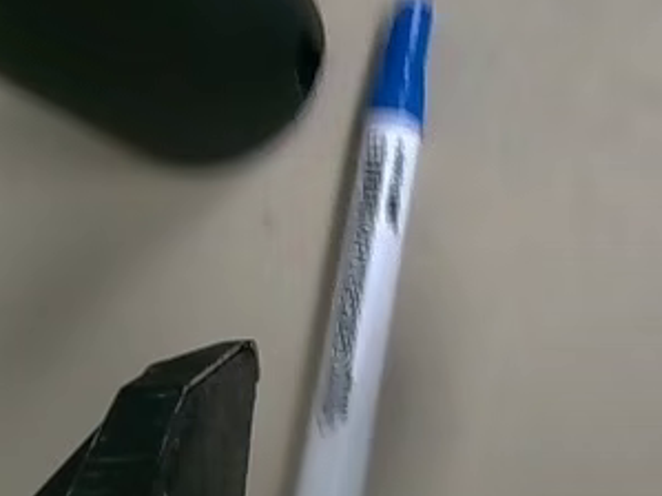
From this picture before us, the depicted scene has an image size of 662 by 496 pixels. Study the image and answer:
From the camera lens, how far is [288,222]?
204mm

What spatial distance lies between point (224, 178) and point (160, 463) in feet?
0.468

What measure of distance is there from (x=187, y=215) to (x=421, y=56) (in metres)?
0.066

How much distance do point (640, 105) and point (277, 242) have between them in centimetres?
8.8

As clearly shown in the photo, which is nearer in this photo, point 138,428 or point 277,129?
point 138,428

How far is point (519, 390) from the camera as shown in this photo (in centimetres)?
18.7

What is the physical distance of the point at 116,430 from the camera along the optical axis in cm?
7.5

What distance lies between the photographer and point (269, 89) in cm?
19.0

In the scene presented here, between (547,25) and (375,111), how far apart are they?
0.148 ft

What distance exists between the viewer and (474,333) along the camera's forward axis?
0.191 m

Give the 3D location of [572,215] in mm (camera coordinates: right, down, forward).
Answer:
(54, -7, 191)

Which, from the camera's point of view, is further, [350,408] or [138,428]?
[350,408]

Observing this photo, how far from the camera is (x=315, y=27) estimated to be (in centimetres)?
20.1

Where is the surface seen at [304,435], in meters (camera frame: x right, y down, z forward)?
(-0.006, 0.042, 0.196)

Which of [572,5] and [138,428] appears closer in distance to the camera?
[138,428]

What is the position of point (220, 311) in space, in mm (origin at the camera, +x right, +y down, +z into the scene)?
(-25, 15, 204)

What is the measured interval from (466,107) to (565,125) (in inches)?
0.91

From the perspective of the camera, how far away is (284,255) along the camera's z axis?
20.3cm

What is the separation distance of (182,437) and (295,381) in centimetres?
12.4

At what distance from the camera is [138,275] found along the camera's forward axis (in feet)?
0.690

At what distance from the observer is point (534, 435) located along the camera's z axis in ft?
0.604
